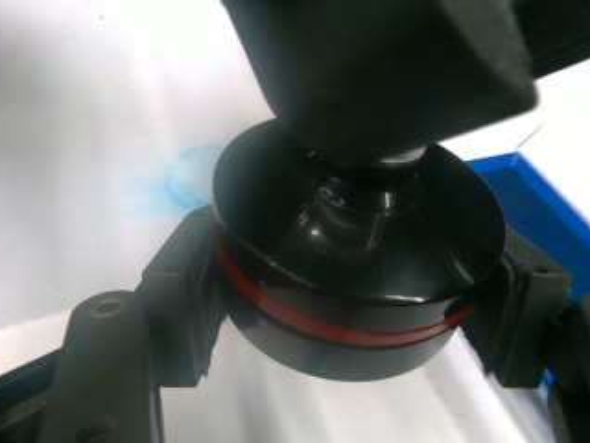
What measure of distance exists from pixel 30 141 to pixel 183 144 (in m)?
0.068

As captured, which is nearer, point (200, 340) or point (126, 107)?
point (200, 340)

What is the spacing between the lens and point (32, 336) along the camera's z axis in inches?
5.25

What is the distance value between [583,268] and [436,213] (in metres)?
0.142

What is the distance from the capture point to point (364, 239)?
0.073 m

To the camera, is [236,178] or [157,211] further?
[157,211]

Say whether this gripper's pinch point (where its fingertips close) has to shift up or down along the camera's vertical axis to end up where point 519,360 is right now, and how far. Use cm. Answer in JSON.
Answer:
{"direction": "down", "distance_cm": 2.0}

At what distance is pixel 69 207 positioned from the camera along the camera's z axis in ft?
0.549

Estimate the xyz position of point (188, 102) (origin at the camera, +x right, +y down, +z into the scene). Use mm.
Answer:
(-59, -66, 223)

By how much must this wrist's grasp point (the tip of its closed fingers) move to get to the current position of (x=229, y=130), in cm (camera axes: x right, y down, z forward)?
(-4.6, -5.5, 10.3)

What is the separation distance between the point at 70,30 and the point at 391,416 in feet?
0.898

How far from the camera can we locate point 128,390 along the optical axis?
51mm

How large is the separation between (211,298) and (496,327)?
5.6cm

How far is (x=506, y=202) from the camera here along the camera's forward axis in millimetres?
196

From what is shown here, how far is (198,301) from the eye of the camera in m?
0.075

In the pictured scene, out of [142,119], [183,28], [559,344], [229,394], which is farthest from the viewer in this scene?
[183,28]

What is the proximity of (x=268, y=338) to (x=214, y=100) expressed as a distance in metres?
0.180

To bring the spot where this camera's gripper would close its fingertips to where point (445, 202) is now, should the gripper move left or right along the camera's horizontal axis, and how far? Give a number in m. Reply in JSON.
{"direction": "right", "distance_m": 0.020}

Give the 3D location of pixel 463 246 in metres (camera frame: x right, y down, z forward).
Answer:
(0.032, 0.005, 0.075)

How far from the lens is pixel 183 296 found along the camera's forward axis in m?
0.069

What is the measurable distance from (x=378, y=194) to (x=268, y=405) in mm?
91

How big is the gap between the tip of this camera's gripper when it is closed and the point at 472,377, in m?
0.086

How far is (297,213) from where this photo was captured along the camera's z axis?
0.248 feet

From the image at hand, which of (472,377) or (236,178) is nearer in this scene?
(236,178)

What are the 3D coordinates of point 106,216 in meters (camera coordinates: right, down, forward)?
(-0.079, -0.002, 0.168)

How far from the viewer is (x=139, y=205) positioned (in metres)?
0.174

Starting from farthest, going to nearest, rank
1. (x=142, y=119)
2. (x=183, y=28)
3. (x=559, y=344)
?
(x=183, y=28), (x=142, y=119), (x=559, y=344)
